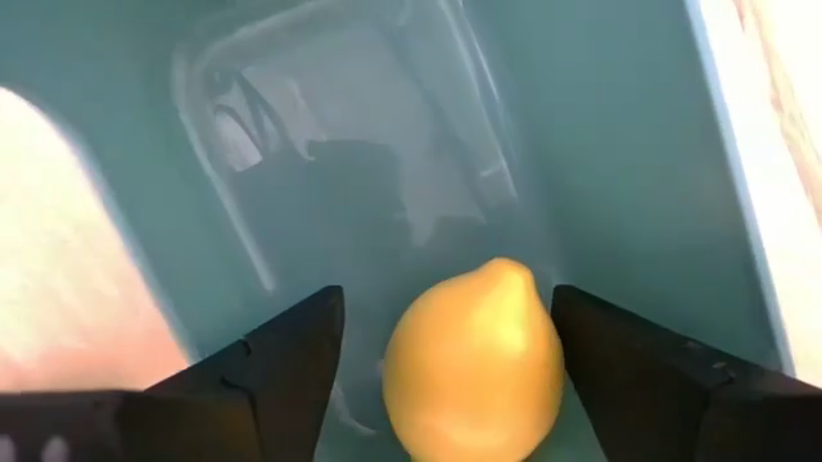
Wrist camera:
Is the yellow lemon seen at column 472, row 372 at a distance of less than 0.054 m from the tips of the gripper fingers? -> Yes
